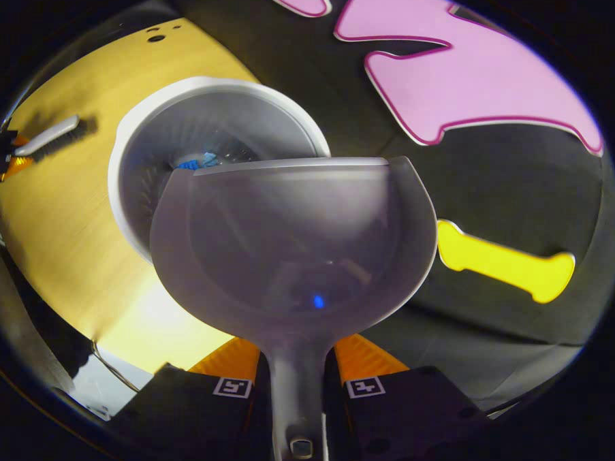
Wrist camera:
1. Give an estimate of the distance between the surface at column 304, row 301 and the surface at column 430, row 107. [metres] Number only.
0.270
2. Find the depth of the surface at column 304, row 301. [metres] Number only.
0.145
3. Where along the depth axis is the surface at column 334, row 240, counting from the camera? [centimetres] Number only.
16.4
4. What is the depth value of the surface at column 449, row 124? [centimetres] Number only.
18.7
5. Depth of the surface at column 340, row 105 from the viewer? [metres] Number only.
0.295
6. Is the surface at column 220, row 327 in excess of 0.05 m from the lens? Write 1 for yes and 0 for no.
1
